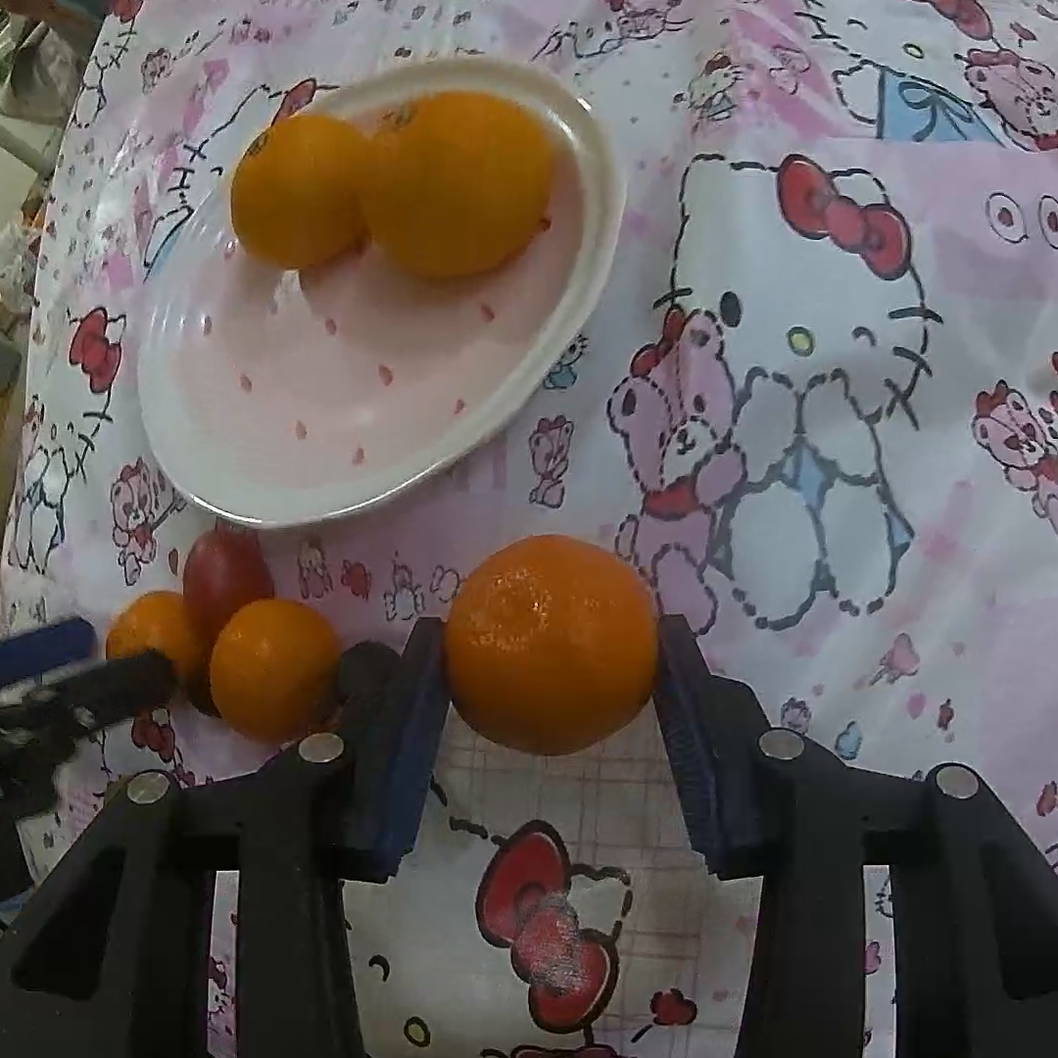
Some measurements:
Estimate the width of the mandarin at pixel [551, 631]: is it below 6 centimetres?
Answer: yep
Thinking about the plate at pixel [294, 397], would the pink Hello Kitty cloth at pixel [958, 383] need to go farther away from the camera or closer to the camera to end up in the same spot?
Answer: farther
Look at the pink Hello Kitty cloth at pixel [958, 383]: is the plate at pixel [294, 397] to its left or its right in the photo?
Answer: left
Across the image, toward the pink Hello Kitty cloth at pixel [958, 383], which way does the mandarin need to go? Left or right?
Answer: right
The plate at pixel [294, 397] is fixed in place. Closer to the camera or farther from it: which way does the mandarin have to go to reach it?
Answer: farther
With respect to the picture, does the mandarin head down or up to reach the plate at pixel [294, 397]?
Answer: up
